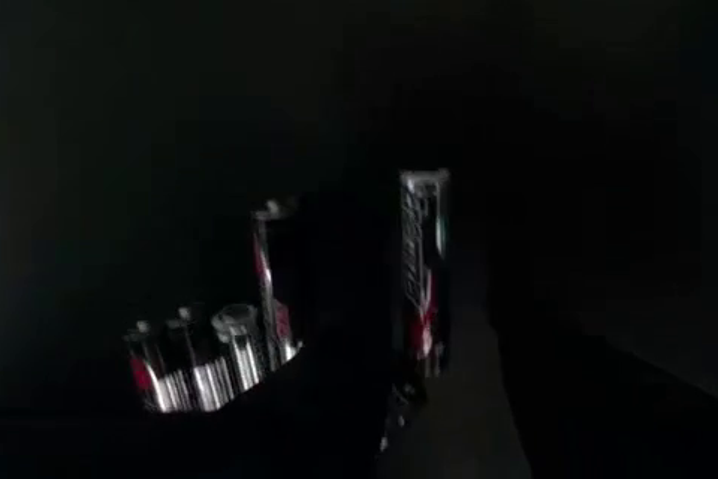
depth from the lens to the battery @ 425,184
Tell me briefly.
Approximately 94 mm.
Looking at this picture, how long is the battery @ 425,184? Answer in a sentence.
It comes to about 44 mm.
